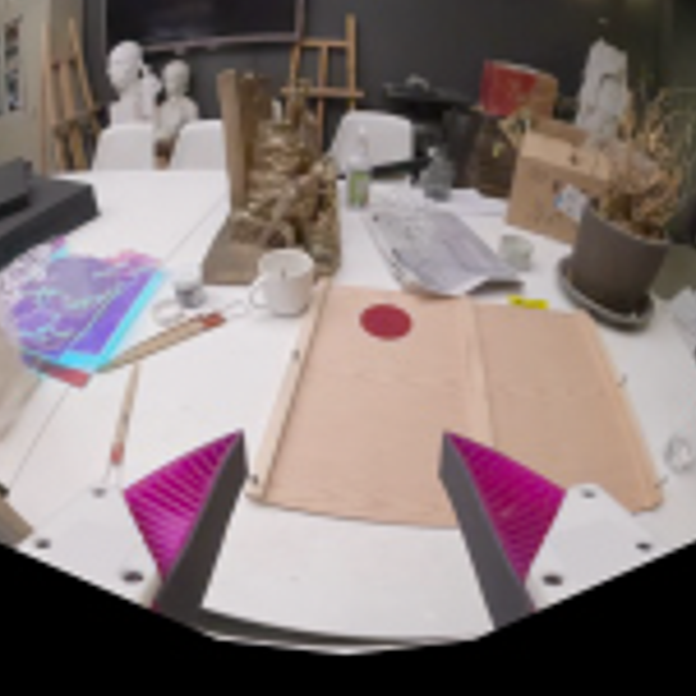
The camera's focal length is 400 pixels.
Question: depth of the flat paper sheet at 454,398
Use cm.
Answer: 57.4cm

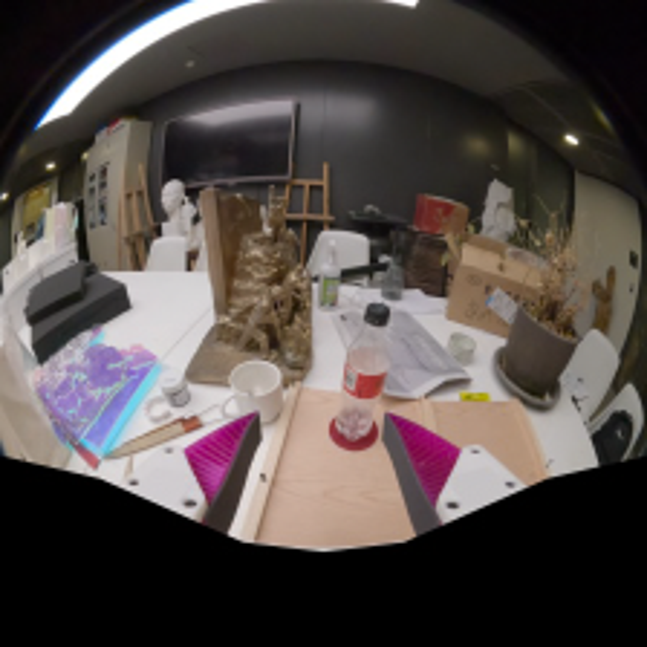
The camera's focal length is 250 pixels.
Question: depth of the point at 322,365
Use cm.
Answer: 58.8cm

